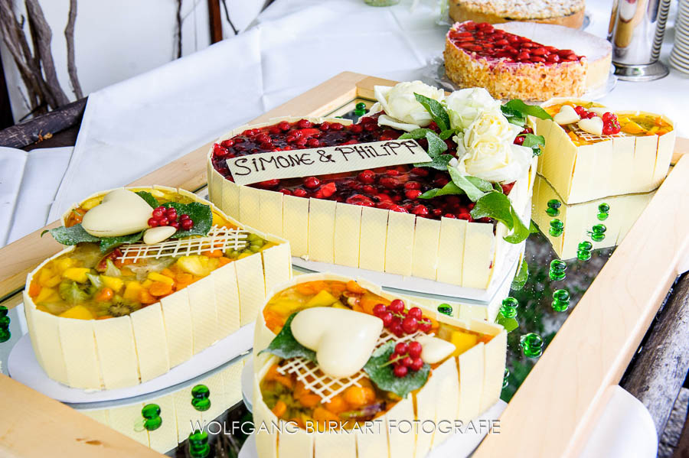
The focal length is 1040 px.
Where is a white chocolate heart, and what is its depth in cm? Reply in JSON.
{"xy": [337, 338], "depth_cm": 83.1}
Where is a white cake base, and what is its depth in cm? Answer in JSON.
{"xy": [174, 377], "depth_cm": 94.1}
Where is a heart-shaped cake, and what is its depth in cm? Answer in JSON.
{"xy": [145, 287], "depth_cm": 93.7}
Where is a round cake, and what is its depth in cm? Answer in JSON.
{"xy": [525, 59], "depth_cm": 150.3}
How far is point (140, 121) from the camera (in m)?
1.59
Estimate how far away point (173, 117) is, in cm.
160.5
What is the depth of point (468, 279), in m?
1.05
